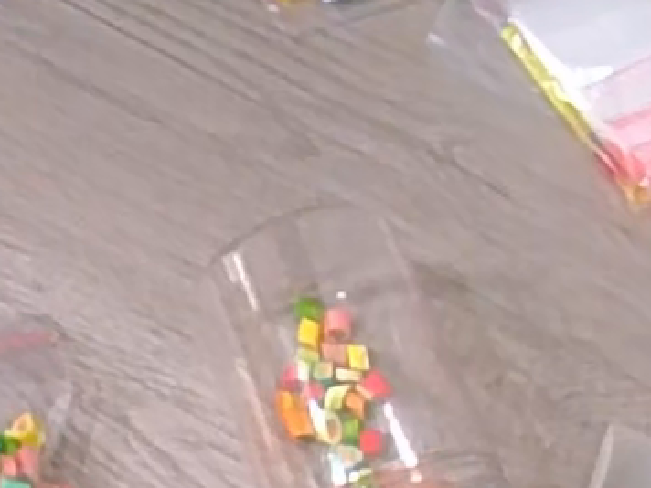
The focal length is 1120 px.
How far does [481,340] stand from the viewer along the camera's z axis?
512 millimetres

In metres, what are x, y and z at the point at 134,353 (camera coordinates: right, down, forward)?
(-0.085, 0.049, 0.498)

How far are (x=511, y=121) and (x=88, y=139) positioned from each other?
21.5 cm

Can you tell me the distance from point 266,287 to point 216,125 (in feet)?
0.456

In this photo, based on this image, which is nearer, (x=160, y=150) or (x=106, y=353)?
(x=106, y=353)

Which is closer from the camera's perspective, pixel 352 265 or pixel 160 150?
pixel 352 265

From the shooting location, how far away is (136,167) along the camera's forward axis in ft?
1.787

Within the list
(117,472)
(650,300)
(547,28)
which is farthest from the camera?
(547,28)

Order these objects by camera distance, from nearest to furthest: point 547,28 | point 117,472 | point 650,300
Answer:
point 117,472
point 650,300
point 547,28

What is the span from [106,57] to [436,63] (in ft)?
0.565

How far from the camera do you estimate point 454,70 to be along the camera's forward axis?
0.588 m

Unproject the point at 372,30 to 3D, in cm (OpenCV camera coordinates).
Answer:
(2.5, -11.4, 59.5)

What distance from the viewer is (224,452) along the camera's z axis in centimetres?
47.7

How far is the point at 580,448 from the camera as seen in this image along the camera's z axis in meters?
0.489

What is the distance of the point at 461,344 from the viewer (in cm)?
50.7

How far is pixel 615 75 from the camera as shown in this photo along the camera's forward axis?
560 mm

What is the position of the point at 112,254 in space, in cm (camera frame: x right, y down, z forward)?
(-9.9, 0.5, 51.9)

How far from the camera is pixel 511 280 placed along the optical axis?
53.4 cm

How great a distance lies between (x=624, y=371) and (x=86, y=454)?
23.9cm

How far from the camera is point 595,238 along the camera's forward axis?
549mm

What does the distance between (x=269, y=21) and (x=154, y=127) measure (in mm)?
91

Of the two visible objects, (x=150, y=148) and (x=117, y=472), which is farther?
(x=150, y=148)

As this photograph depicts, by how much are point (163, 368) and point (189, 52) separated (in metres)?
0.177
